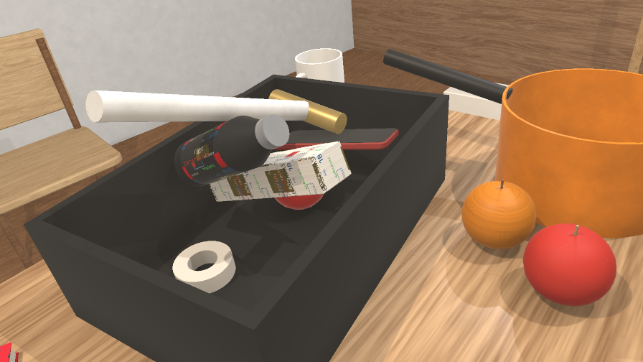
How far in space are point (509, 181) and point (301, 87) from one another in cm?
30.0

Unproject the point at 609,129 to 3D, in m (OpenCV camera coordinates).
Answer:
(0.377, -0.067, 0.602)

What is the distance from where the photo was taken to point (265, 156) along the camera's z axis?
44.0 centimetres

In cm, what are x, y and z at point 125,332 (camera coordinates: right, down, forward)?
(-17.8, 13.7, 41.6)

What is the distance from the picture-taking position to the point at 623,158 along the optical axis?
43.4 centimetres

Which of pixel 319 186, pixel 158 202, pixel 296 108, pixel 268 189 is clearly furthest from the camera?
pixel 296 108

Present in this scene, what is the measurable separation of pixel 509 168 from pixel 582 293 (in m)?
0.180

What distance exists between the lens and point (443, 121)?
0.547 m

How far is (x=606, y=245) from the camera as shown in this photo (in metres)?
0.395

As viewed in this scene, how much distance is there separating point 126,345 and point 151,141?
2.499 metres

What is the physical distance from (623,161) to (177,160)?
447mm

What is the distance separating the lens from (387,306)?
1.447 ft

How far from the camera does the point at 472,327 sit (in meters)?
0.411

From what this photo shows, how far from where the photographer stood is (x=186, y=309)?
31.9 cm

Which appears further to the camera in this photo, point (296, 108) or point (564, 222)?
point (296, 108)

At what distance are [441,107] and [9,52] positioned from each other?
168.9cm

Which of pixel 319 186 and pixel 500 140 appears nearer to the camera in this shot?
pixel 319 186

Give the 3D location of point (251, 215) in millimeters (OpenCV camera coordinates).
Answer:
(-89, 44, 582)

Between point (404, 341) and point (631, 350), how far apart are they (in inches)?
7.23

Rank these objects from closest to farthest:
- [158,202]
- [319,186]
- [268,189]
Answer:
[319,186] → [268,189] → [158,202]

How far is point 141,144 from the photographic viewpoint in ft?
8.942

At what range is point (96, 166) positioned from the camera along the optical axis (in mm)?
1566
